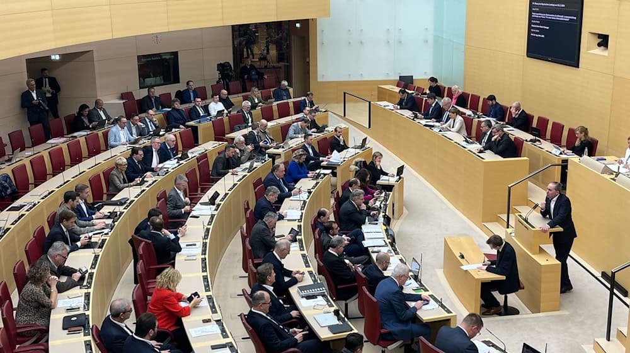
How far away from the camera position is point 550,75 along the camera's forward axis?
53.8ft

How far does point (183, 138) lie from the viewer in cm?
1561

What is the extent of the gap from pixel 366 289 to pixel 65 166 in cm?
765

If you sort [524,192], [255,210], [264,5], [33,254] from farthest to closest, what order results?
1. [264,5]
2. [524,192]
3. [255,210]
4. [33,254]

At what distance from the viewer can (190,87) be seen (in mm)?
19250

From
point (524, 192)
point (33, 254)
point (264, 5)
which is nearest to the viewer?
point (33, 254)

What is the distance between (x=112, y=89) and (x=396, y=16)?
1000 centimetres

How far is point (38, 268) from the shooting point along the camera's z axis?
7.56 metres

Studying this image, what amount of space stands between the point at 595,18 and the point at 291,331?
1007 centimetres

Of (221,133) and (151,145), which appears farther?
(221,133)

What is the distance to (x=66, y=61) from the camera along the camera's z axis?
18.5 meters

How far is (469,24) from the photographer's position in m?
20.7

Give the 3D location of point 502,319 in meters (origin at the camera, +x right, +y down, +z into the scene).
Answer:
(2.59, 1.97, 9.91)

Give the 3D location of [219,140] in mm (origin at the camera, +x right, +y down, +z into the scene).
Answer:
(-2228, -846, 16750)

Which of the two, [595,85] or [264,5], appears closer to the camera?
[595,85]

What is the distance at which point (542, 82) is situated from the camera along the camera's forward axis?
55.1 ft

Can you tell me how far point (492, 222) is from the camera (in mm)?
13352

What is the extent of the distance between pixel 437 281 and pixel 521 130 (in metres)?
5.86

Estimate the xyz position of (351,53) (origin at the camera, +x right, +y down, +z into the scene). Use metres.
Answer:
(1.23, -4.16, 24.34)

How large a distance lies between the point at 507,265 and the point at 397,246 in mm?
3147

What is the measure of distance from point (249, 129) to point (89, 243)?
785cm

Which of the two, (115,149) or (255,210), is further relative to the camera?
(115,149)

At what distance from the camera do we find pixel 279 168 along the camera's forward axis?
1229 cm
